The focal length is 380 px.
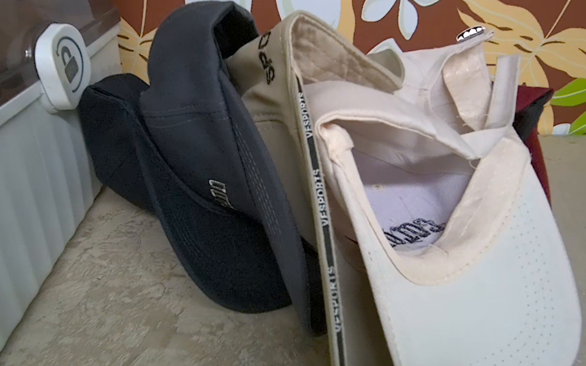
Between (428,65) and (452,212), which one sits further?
(428,65)

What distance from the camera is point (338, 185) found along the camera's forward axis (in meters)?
0.169

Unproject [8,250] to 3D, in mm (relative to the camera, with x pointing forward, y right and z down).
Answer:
(218, -173, 38)

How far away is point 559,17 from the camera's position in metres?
0.496

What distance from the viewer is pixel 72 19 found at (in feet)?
0.959

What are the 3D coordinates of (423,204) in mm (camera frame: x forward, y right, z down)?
(288, 93, 15)

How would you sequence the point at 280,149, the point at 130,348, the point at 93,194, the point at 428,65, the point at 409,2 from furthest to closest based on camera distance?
the point at 409,2 → the point at 93,194 → the point at 428,65 → the point at 130,348 → the point at 280,149

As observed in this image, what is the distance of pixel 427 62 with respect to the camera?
31.8cm

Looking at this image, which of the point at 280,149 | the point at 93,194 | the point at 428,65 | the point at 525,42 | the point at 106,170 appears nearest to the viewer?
the point at 280,149

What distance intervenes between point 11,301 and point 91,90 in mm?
138

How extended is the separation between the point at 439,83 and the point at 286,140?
175mm

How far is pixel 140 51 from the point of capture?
0.468 m

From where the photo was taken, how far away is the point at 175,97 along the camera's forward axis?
0.220 meters

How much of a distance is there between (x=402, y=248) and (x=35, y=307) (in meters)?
0.252

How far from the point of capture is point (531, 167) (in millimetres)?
272

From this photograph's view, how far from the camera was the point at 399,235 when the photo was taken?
0.268 metres

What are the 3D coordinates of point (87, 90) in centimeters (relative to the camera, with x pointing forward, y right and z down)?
(25.8, -14.5, -6.1)

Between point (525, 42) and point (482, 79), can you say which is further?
point (525, 42)

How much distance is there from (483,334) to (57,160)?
0.297 meters

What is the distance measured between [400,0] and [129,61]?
340 millimetres

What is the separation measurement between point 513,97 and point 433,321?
197 millimetres

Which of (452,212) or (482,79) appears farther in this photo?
(482,79)

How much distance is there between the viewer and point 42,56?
0.231m
